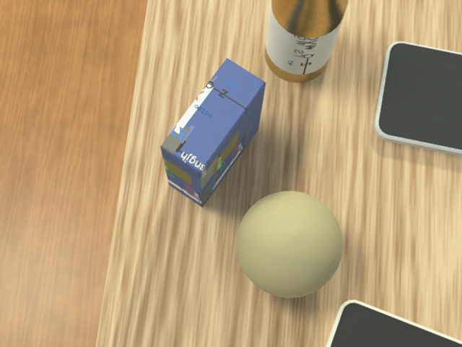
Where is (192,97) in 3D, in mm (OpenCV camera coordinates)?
(-27, -54, 531)

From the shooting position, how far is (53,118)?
1283mm

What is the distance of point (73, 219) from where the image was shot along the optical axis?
1233 mm

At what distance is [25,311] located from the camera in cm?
118.9

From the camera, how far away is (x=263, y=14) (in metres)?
0.55

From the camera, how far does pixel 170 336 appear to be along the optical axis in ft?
1.59

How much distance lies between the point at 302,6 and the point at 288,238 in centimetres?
13.8

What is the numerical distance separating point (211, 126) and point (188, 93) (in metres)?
0.10

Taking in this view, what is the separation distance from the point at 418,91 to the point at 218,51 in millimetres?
145

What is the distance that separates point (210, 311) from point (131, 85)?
2.834 ft

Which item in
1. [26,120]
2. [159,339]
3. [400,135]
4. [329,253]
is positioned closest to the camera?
[329,253]

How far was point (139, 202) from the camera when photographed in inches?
20.03

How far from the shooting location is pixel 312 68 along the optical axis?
515mm

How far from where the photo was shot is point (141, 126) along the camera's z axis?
1.720 feet

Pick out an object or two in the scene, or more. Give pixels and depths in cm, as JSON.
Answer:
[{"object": "ball", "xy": [289, 244], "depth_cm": 43.6}]

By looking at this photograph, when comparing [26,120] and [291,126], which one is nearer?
[291,126]

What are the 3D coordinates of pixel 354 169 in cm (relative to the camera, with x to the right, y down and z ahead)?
(8.6, -0.3, 51.9)

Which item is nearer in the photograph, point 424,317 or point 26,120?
point 424,317
